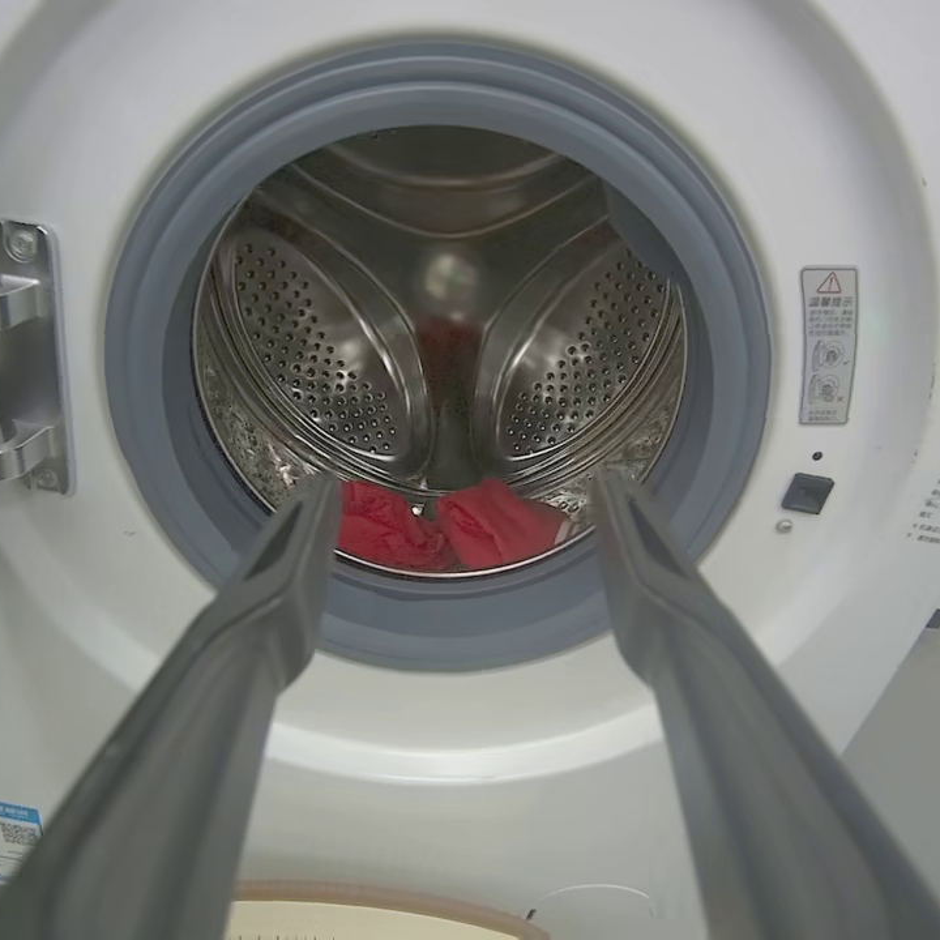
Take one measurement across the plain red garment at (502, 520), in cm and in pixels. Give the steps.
Actual span ≈ 9.6 cm
Edges: (448, 541), (545, 504)
Span in pixels = sqrt((545 - 448)^2 + (541 - 504)^2) = 104 px
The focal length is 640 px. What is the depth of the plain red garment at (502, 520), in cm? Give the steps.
Distance = focal length * actual span / span in pixels = 640 * 9.6 / 104 = 59.1 cm
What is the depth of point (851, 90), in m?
0.26
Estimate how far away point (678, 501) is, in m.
0.37
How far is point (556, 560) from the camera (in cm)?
44.7
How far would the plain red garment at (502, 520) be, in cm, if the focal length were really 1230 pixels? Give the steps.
Distance = focal length * actual span / span in pixels = 1230 * 9.6 / 104 = 113.5 cm
